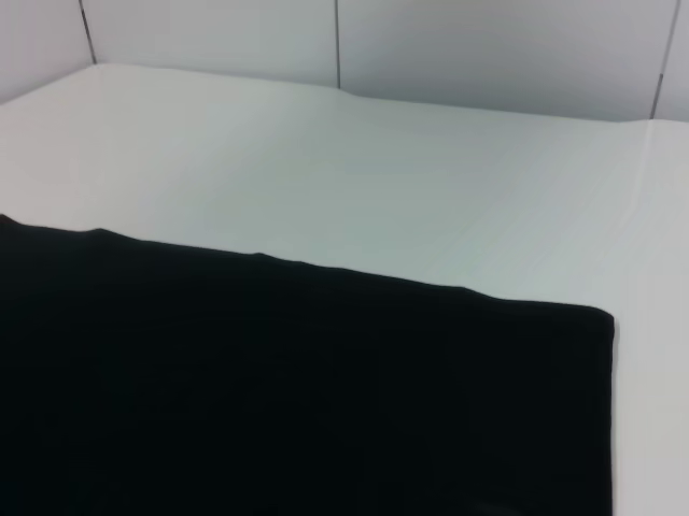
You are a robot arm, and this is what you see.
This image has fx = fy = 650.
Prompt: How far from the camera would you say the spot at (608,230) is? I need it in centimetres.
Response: ~55.2 centimetres

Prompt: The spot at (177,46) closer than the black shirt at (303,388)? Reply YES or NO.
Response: NO

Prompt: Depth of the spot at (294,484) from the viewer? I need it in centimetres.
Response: ~34.4 centimetres

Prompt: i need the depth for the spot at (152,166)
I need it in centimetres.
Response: ~68.6 centimetres

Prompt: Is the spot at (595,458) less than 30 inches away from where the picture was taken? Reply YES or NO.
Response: YES

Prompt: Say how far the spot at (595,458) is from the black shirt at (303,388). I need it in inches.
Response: ~6.7 inches

